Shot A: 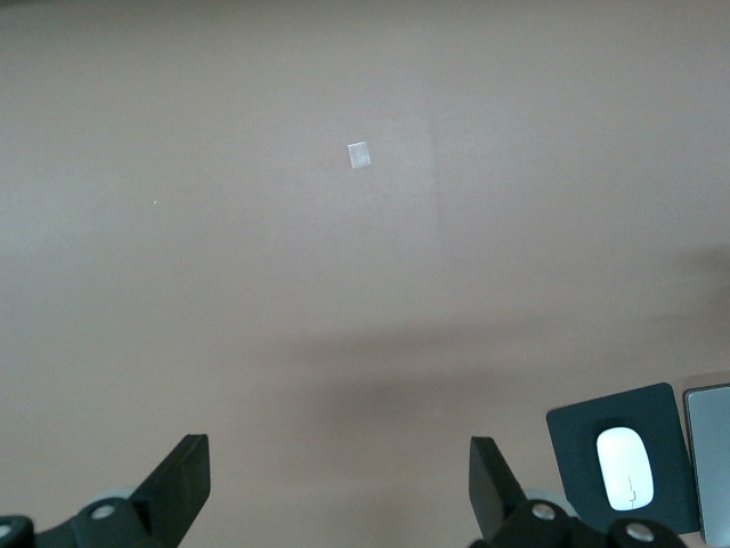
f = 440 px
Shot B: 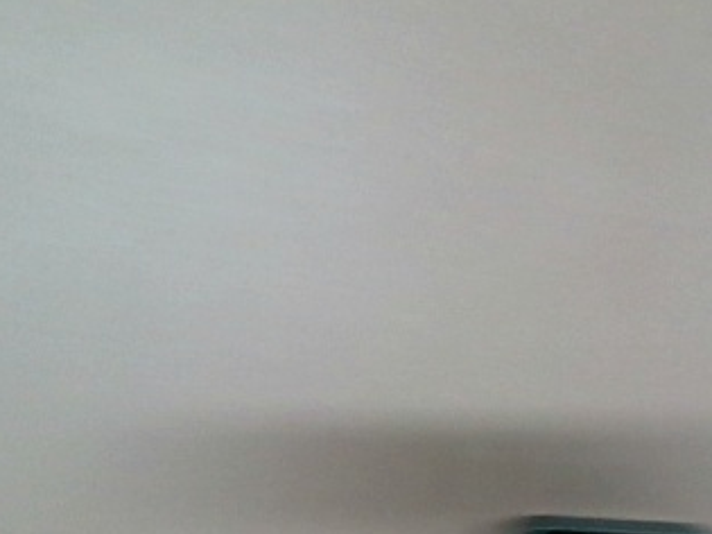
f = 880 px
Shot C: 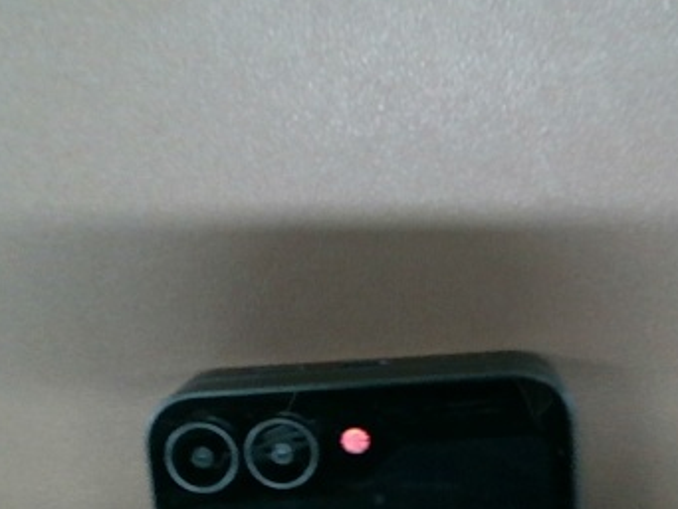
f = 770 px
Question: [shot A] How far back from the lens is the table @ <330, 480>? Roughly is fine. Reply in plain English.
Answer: Roughly 605 millimetres.

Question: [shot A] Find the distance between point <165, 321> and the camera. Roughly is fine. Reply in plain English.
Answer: I'd say 601 millimetres.

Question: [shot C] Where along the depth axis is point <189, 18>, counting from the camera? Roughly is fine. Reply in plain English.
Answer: Looks like 135 millimetres.

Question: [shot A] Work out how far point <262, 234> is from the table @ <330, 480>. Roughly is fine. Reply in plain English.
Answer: Roughly 346 millimetres.

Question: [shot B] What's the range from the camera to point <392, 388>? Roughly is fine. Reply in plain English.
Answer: I'd estimate 280 millimetres.

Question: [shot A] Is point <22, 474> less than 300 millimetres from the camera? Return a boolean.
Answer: False

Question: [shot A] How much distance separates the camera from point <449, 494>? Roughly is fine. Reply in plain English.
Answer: Close to 594 millimetres.

